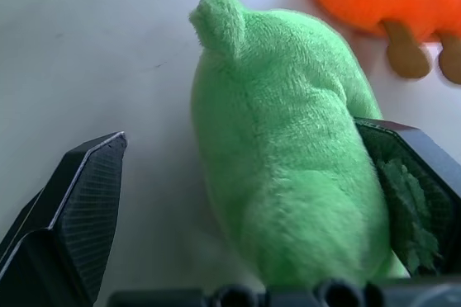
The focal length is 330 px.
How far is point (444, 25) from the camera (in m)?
0.164
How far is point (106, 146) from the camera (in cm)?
8.9
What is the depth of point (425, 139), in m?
0.074
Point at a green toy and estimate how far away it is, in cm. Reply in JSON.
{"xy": [291, 162], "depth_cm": 7.2}
